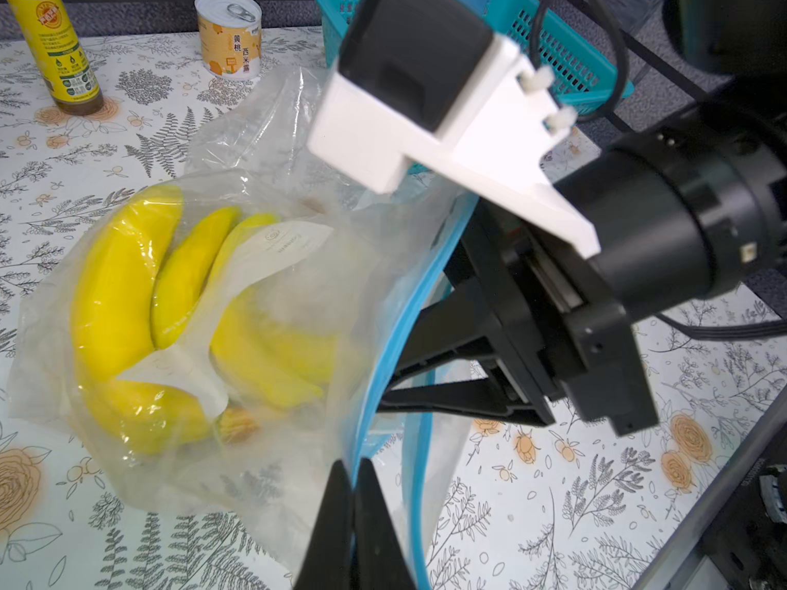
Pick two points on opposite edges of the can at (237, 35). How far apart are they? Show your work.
Physical size ≈ 7.0 cm
Edges: (199, 35), (261, 35)
Apparent size = 261 - 199 = 62 px
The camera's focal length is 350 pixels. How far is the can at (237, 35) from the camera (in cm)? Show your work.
Depth = focal length · physical size / apparent size = 350 · 7.0 / 62 = 39.5 cm
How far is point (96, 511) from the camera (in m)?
0.210
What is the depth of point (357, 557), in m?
0.071
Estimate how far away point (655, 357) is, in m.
0.359
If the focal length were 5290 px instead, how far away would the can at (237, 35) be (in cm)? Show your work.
Depth = focal length · physical size / apparent size = 5290 · 7.0 / 62 = 597.3 cm
